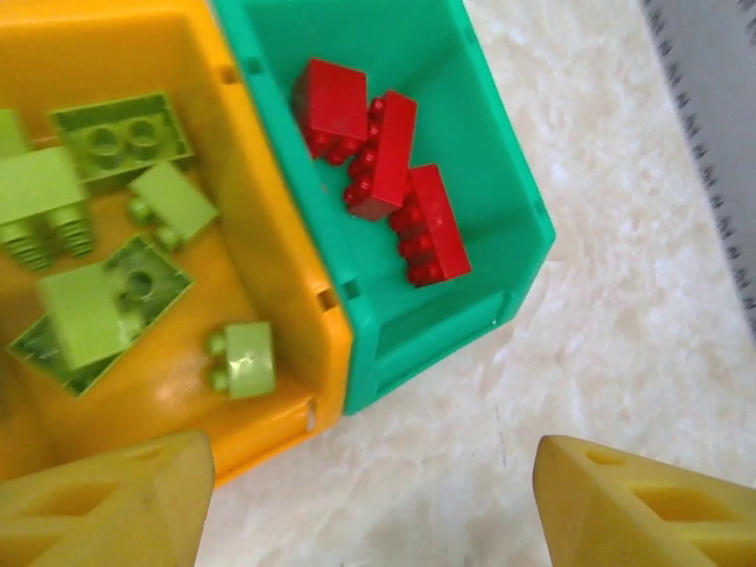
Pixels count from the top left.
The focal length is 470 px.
Relative to the gripper's fingertips, the more distant of the red lego at (376, 191) and the green container at (416, 47) is the green container.
The side of the image the green container at (416, 47) must move toward to reach the lime green lego at (167, 197) is the left.
Considering only the image's vertical axis, the way the lime green lego at (167, 197) lies from the green container at (416, 47) is down.
